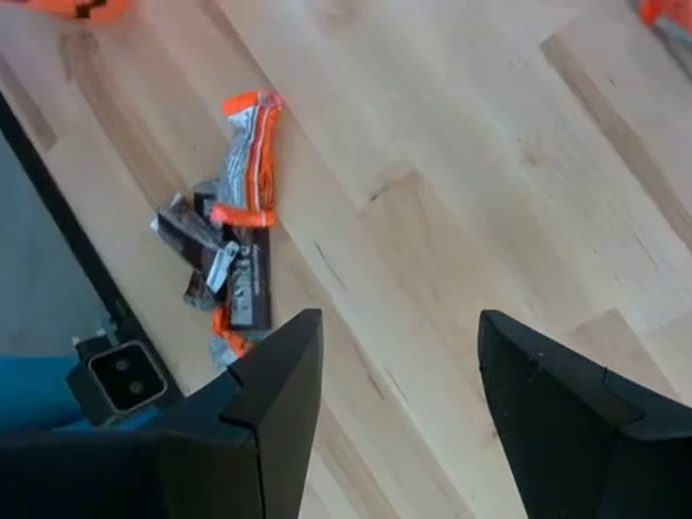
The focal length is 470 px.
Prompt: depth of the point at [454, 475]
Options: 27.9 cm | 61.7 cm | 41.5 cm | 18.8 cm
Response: 27.9 cm

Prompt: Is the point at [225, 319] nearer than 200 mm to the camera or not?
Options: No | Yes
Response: No

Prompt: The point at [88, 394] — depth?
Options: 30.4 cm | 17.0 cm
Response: 30.4 cm

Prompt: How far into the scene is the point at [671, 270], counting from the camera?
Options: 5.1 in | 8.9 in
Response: 8.9 in

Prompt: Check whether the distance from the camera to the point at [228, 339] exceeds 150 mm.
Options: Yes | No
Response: Yes

